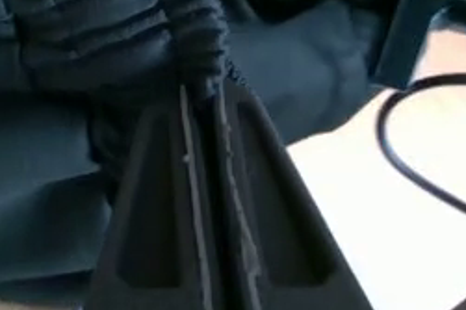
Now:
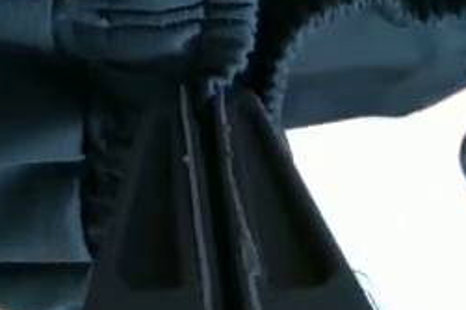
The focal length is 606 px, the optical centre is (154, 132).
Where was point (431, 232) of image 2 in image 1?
[393, 210]
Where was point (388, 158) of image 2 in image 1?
[349, 142]
